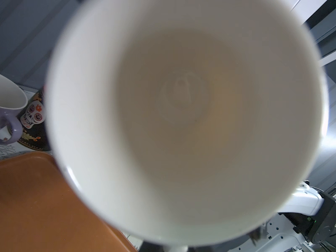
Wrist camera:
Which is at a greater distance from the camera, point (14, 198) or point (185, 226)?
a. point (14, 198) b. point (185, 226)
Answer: a. point (14, 198)
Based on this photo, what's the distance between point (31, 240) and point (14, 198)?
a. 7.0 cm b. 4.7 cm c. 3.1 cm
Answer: a. 7.0 cm
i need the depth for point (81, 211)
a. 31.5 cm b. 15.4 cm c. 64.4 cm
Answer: a. 31.5 cm
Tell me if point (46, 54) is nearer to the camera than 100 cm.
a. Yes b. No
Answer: a. Yes
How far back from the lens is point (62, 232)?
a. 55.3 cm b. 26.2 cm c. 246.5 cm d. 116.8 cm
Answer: b. 26.2 cm
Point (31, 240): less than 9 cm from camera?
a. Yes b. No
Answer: b. No
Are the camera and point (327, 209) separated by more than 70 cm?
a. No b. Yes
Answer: a. No
